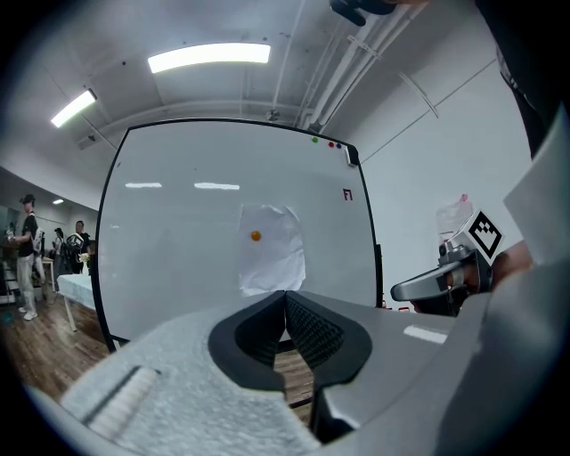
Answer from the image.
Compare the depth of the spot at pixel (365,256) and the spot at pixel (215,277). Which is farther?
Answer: the spot at pixel (365,256)
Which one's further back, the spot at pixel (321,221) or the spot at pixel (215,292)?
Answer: the spot at pixel (321,221)
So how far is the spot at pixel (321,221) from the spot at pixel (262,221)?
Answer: about 0.233m
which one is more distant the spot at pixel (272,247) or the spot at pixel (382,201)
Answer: the spot at pixel (382,201)
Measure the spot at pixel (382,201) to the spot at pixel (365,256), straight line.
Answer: about 1.118m
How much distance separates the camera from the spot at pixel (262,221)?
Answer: about 0.442m
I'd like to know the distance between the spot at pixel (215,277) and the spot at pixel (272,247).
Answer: about 0.203m
